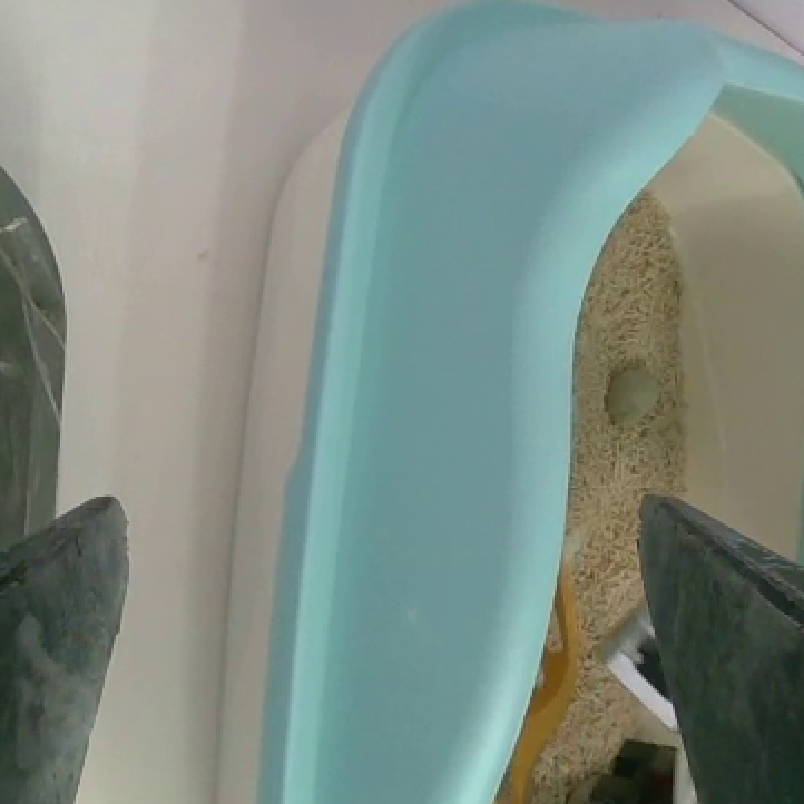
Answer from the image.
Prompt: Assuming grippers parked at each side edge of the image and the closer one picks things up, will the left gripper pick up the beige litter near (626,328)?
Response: no

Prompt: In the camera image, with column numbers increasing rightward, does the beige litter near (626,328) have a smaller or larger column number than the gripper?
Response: larger

